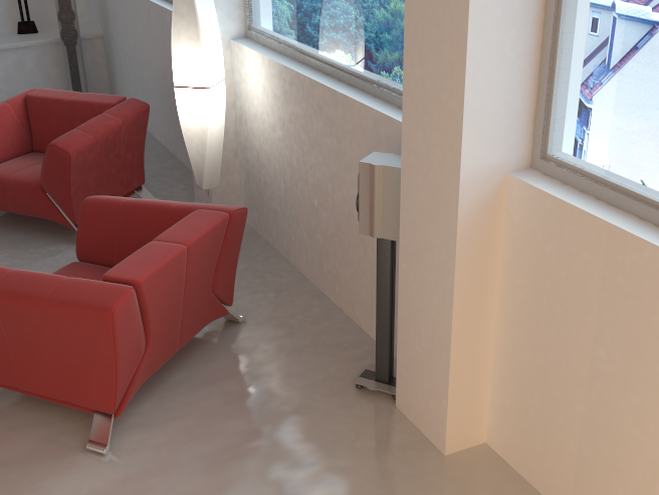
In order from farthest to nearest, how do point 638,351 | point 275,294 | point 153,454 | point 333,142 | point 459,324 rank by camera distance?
point 275,294 → point 333,142 → point 153,454 → point 459,324 → point 638,351

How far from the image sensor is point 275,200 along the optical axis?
5432 mm

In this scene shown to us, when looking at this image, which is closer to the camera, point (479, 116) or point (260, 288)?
point (479, 116)

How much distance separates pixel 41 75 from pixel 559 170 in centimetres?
677

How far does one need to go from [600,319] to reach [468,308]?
58cm

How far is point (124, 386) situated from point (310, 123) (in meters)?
1.77

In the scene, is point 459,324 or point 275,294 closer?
point 459,324

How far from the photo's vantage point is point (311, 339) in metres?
4.58

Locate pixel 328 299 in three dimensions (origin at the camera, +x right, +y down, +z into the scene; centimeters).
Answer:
(0, 29, 498)

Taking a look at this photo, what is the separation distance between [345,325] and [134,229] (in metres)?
1.21

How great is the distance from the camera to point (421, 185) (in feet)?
11.3

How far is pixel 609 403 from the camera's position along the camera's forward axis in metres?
3.04

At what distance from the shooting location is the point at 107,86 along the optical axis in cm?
905

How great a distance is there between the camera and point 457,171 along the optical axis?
10.5 ft

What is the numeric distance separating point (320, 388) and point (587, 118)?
1794mm

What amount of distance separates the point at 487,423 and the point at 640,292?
1.15 metres

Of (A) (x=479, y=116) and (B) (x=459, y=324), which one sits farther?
(B) (x=459, y=324)

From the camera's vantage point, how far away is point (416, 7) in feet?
10.6

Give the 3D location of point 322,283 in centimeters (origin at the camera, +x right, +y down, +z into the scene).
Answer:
(-4, 20, 503)

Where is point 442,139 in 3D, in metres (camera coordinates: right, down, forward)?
(0.40, -0.39, 3.26)

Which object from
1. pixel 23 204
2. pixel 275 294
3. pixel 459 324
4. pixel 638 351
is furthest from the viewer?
pixel 23 204

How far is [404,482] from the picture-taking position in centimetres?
356

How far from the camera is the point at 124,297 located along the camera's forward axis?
3.51 meters
